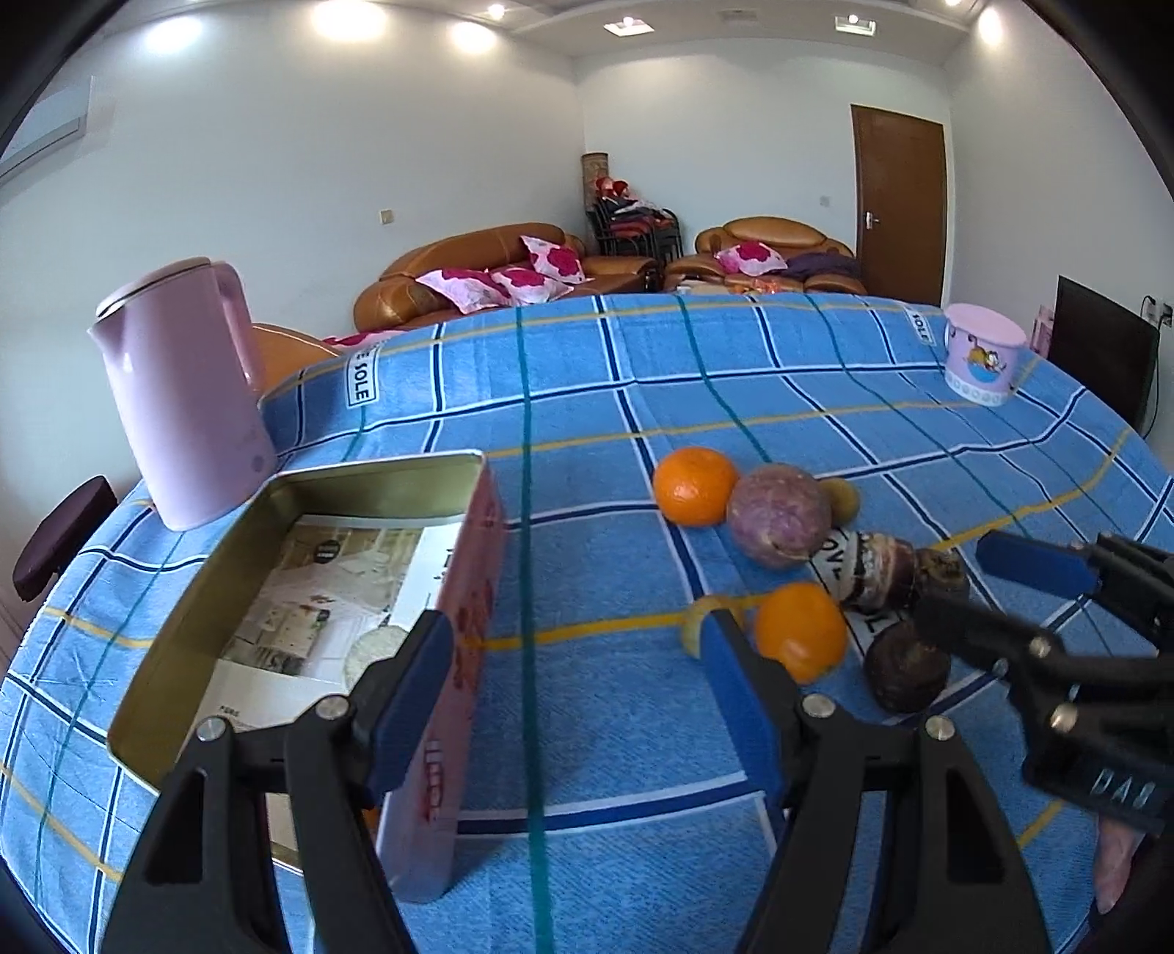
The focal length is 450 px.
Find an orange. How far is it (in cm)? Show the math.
Position in the image: (695, 481)
Endpoints: (679, 525), (705, 447)
Span in the image = √((705 − 679)² + (525 − 447)²) = 82 px
True span ≈ 4.2 cm
Distance from the camera = focal length × true span / span in the image = 450 × 4.2 / 82 = 23.0 cm
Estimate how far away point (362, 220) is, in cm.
200.0
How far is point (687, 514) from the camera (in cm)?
21.8
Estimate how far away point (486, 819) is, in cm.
12.3
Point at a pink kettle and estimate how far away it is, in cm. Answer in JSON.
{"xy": [202, 428], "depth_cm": 26.7}
